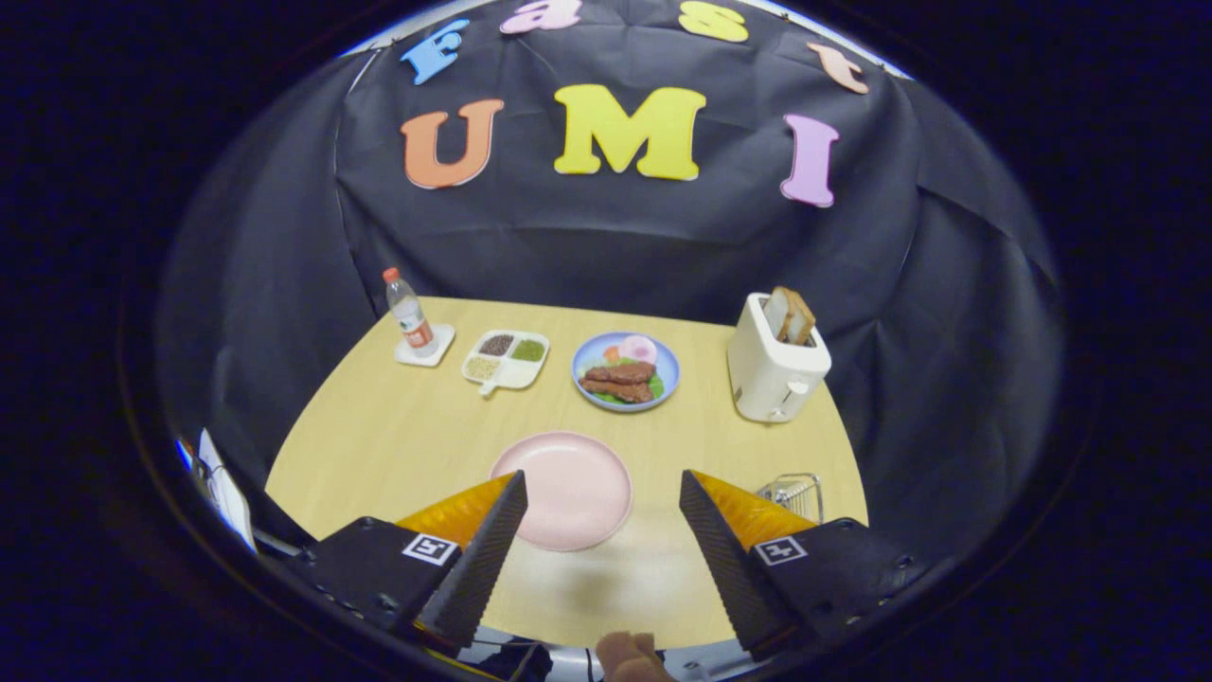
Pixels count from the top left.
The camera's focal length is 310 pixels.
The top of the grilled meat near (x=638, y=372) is 4.4 centimeters above the tabletop.
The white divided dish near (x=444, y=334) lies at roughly 62.5 centimeters from the camera.
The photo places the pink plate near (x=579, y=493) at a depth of 38.7 centimeters.
